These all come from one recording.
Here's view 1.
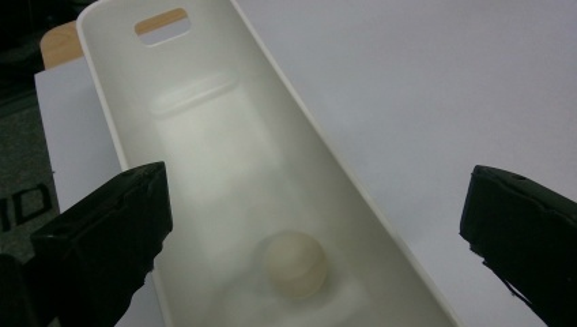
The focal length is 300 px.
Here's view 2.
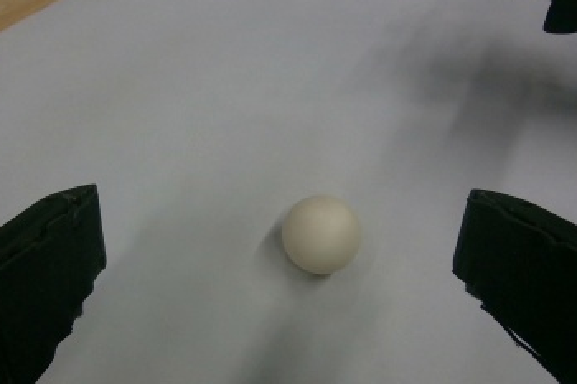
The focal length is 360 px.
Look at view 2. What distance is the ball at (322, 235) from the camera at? ~17.1 cm
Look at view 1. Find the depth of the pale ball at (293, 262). ~20.6 cm
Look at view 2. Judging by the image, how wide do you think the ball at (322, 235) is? ~3.9 cm
